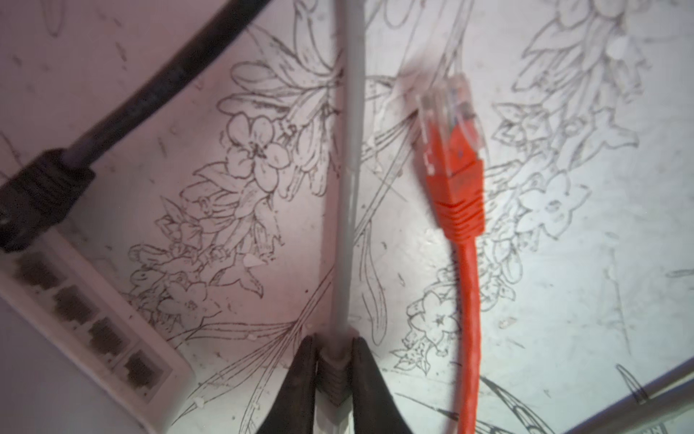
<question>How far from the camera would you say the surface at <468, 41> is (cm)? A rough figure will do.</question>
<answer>About 7cm</answer>
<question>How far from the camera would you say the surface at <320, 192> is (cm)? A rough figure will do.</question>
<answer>About 8cm</answer>
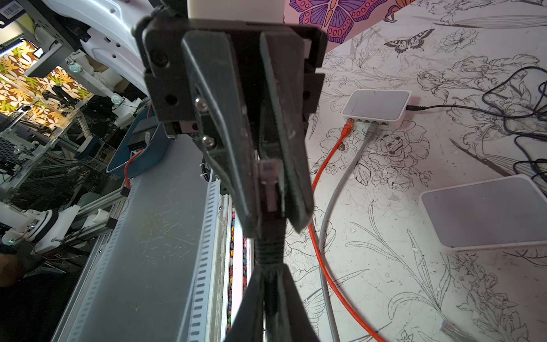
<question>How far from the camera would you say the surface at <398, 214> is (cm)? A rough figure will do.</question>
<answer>About 27cm</answer>
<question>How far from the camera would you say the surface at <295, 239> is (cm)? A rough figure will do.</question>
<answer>About 33cm</answer>
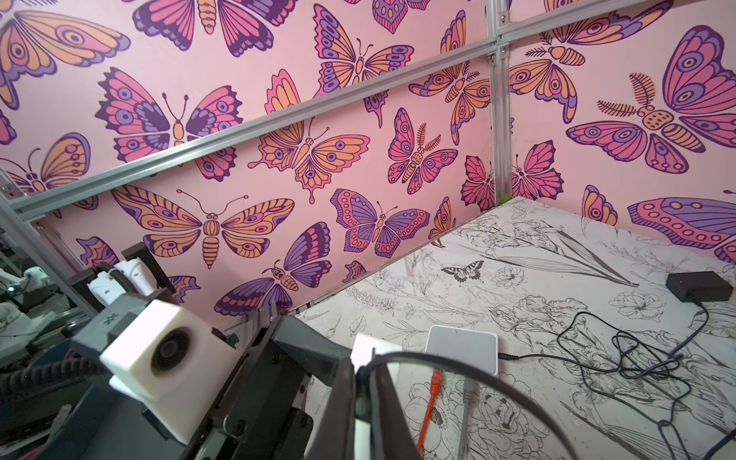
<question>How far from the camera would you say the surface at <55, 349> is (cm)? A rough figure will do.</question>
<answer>About 64cm</answer>
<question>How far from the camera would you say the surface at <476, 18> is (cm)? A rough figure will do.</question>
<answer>About 61cm</answer>
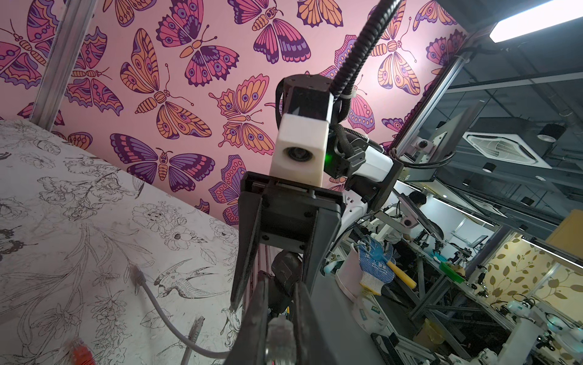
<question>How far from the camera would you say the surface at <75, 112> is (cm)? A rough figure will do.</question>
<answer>About 63cm</answer>
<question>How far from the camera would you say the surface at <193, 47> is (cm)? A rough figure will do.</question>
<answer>About 61cm</answer>
